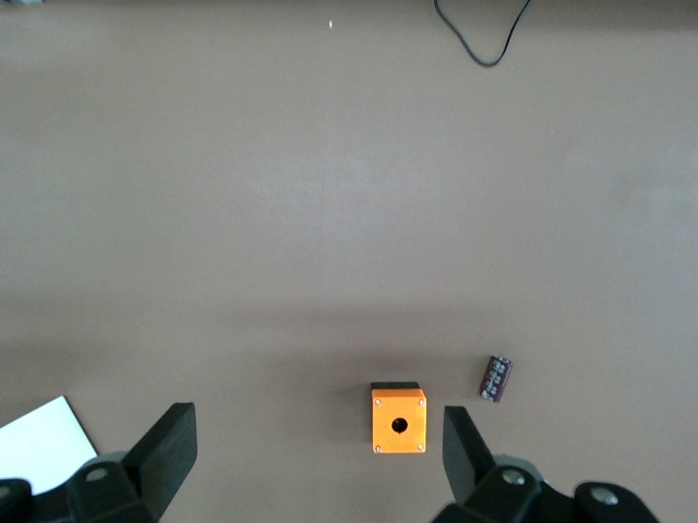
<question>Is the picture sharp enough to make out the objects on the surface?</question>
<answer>Yes, the objects are in reasonably clear focus.</answer>
<question>What's the range from the camera to the orange cube near (398, 421)?</question>
<answer>about 22.9 inches</answer>
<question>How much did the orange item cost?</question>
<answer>The photo doesn't show its price, so I can't tell.</answer>
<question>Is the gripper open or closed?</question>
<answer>It's open.</answer>
<question>Can you tell how far point (518, 232) is from the camera?</question>
<answer>about 24.3 inches</answer>
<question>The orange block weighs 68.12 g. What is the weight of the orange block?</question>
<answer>68.12 g</answer>
<question>How far away does point (554, 45) sit from the point where this was shot?</question>
<answer>about 23.5 inches</answer>
